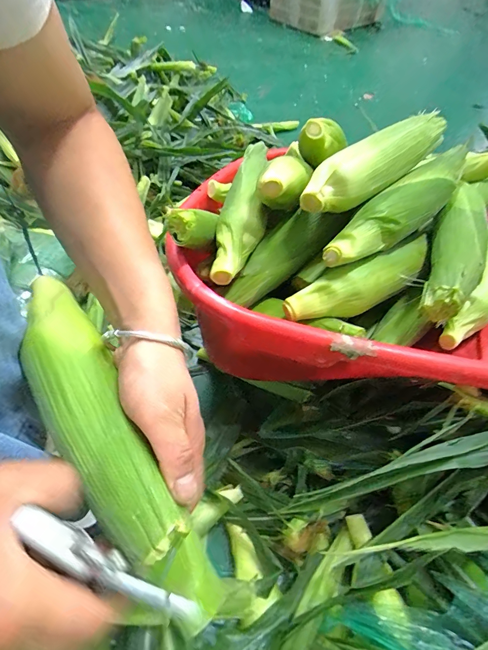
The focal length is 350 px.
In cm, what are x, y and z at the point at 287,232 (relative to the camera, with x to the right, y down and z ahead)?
(4.9, -10.3, 38.8)

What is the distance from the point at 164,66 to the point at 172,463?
3.819 feet

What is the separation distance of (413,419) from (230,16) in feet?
8.11

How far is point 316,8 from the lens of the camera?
1.82 meters

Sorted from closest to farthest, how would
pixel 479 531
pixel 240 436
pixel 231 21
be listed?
1. pixel 479 531
2. pixel 240 436
3. pixel 231 21

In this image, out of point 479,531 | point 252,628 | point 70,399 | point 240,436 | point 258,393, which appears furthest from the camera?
point 258,393

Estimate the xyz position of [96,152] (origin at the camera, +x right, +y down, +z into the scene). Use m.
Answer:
(-0.116, -0.136, 0.273)

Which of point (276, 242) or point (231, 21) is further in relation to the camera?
point (231, 21)

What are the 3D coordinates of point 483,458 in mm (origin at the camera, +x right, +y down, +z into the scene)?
(203, 113, 294)

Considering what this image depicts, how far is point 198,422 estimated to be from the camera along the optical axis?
0.23m

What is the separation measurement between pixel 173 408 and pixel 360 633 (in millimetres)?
294

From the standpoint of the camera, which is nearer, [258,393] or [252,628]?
[252,628]

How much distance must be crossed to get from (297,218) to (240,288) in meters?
0.10

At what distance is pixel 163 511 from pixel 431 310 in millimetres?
292

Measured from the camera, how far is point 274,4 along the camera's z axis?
1.92 m

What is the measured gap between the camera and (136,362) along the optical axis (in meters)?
0.21

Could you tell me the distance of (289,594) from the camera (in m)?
0.37

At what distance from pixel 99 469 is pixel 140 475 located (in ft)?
0.08

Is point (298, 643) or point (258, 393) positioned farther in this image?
point (258, 393)

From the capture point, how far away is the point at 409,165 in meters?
0.38

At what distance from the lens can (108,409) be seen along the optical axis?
8.50 inches

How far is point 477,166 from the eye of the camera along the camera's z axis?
0.51m

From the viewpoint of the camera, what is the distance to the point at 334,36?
5.795 ft
